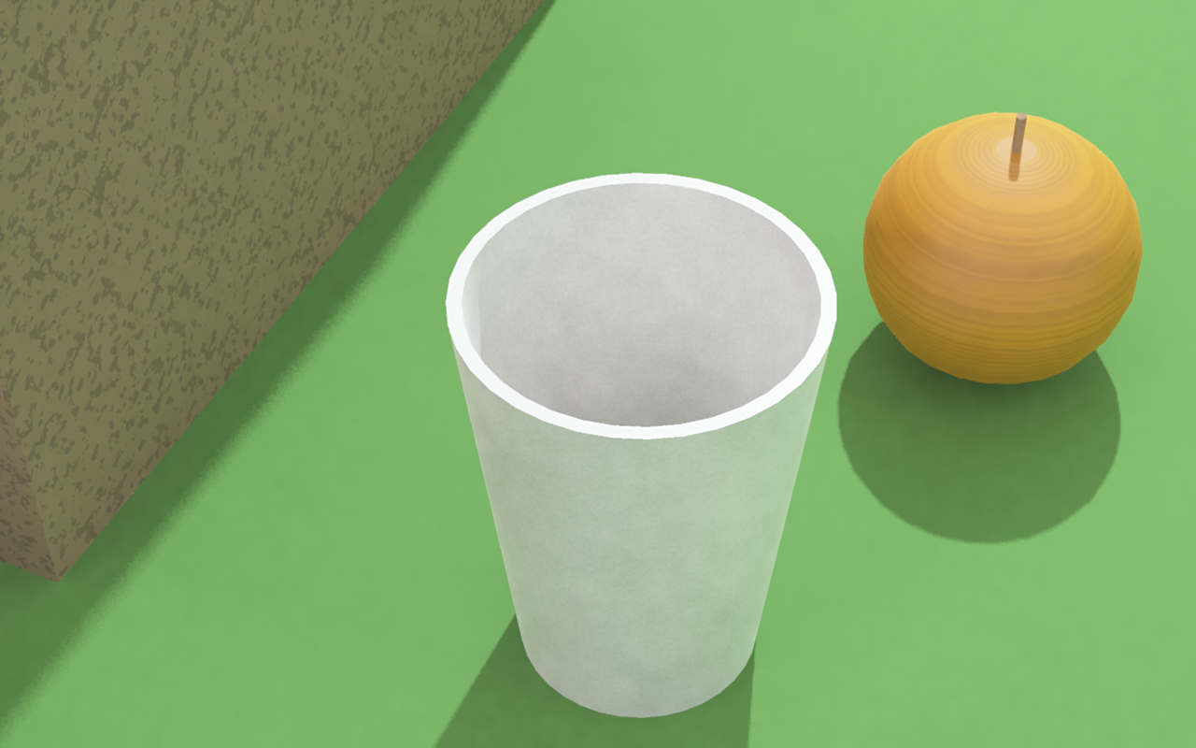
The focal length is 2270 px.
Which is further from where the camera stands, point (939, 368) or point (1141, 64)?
point (1141, 64)

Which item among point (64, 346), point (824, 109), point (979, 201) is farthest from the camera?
point (824, 109)

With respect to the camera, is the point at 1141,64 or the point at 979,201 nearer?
the point at 979,201

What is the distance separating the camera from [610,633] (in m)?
0.475

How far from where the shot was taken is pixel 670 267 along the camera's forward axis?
19.16 inches

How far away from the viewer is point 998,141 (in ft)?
1.782

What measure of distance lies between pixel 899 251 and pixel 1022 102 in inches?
5.21

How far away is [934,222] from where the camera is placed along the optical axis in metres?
0.537

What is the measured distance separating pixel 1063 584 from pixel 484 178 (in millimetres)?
204

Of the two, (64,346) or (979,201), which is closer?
(64,346)

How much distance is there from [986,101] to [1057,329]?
13.7cm

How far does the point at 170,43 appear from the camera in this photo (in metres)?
0.503

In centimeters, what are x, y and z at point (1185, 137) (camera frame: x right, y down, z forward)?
(16.6, -6.7, 64.3)

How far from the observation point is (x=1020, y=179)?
0.535 meters

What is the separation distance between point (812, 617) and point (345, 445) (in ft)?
0.408

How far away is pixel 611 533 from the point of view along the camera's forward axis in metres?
0.446

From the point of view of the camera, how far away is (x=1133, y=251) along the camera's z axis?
1.786ft

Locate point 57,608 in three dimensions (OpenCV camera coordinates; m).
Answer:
(-0.125, 0.054, 0.524)

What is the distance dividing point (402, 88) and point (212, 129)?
0.319 feet

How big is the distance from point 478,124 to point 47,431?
7.46 inches

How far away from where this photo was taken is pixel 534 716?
0.501 metres

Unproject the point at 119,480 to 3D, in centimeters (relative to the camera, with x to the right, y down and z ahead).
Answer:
(-11.4, 2.5, 54.1)

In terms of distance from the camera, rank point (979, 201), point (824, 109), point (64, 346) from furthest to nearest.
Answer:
1. point (824, 109)
2. point (979, 201)
3. point (64, 346)
